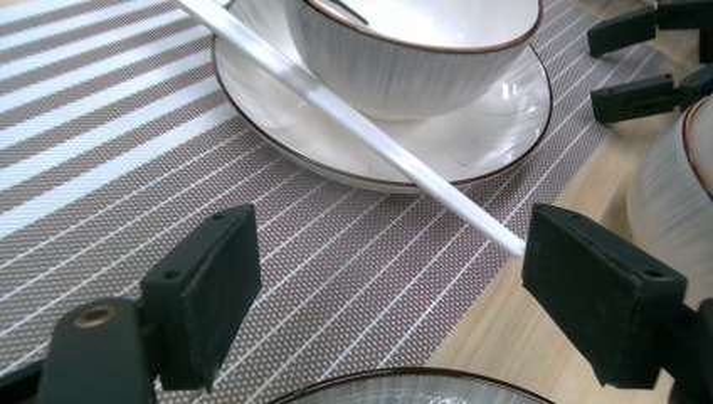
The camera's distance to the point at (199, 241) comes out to 75mm.
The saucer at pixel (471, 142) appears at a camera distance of 197mm.
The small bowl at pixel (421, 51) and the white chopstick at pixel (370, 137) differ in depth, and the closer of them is the small bowl.
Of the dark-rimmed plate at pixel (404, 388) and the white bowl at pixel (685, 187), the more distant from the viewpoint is the white bowl.
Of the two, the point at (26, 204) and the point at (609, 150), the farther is the point at (609, 150).
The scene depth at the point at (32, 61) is 196mm.
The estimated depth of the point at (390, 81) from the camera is 141mm.
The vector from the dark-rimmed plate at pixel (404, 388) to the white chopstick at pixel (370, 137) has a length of 94mm.
